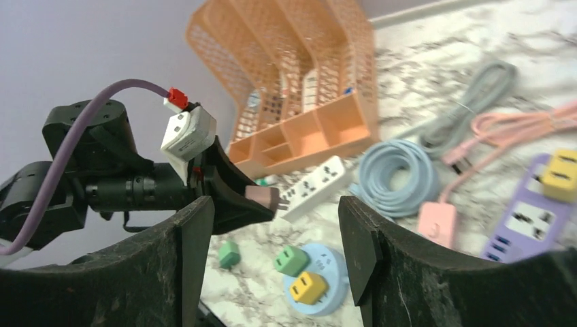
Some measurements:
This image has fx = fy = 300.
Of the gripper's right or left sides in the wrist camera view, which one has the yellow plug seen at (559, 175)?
Right
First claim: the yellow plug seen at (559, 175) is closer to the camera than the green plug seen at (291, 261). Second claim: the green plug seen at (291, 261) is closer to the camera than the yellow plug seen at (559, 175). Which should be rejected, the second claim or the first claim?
The second claim
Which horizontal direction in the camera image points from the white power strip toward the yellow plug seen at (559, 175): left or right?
Right
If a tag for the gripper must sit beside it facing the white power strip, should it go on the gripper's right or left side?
Right
